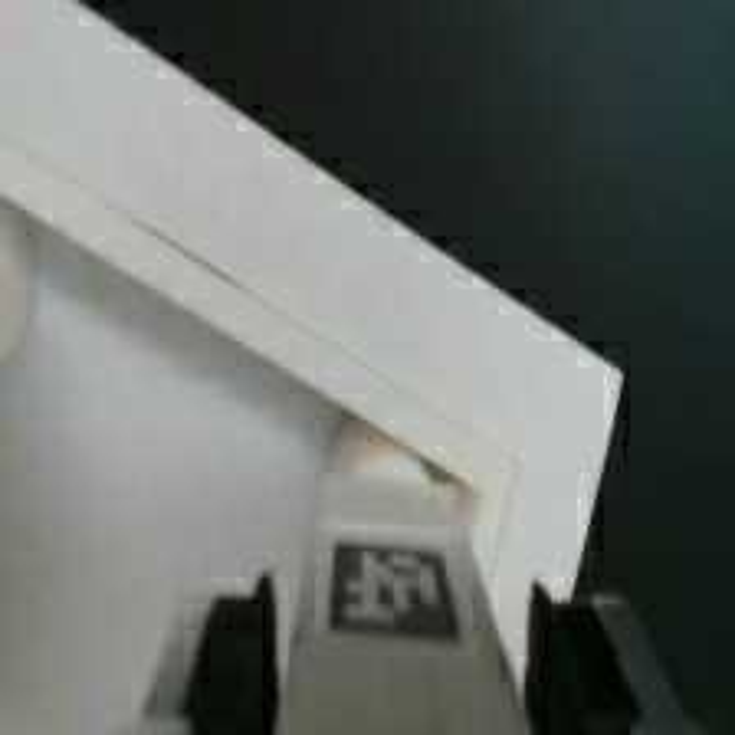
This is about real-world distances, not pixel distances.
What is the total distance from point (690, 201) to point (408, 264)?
9.5cm

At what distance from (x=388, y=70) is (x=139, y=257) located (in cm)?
7.1

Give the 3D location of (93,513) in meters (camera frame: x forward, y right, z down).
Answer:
(0.148, -0.079, 0.024)

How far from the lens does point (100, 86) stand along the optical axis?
11.2cm

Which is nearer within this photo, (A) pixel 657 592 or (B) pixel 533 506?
(B) pixel 533 506

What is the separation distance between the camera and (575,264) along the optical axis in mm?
155

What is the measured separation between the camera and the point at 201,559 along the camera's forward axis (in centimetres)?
15.2

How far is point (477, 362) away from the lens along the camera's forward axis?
12.6cm

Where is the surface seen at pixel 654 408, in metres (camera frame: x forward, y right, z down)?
(0.162, 0.088, 0.008)

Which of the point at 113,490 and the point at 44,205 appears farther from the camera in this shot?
the point at 113,490

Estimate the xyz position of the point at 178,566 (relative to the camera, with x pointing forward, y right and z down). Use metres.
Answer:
(0.152, -0.057, 0.034)

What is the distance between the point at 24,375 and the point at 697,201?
0.641 feet

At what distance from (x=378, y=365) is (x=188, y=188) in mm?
49

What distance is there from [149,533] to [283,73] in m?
0.083

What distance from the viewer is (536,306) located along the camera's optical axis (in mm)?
155

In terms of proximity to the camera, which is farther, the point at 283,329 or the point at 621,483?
the point at 621,483

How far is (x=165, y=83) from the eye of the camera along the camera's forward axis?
0.370 ft

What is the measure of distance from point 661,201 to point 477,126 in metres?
0.058

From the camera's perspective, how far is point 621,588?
0.551ft

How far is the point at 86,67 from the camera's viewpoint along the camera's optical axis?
0.111 metres

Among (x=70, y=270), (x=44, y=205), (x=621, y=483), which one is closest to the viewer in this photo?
(x=44, y=205)

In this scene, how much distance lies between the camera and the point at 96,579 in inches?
5.92

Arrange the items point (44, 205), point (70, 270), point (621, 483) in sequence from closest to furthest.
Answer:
point (44, 205), point (70, 270), point (621, 483)
